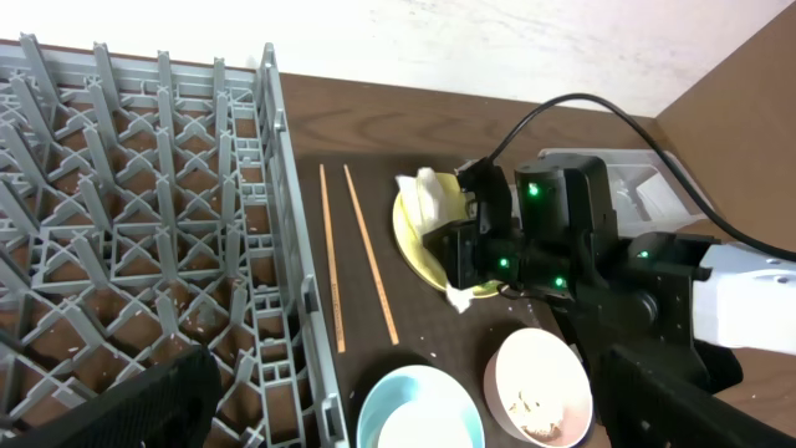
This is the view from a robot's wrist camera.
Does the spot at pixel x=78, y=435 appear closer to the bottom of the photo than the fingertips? Yes.
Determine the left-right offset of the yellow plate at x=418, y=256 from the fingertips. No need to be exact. Roughly 2 centimeters to the right.
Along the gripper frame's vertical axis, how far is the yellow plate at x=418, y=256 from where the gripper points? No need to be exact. Shift 18 centimeters down.
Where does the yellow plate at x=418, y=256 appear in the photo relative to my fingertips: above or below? In the photo, the yellow plate at x=418, y=256 is above the fingertips.
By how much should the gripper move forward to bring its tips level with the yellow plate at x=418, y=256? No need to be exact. Approx. 35 centimeters.
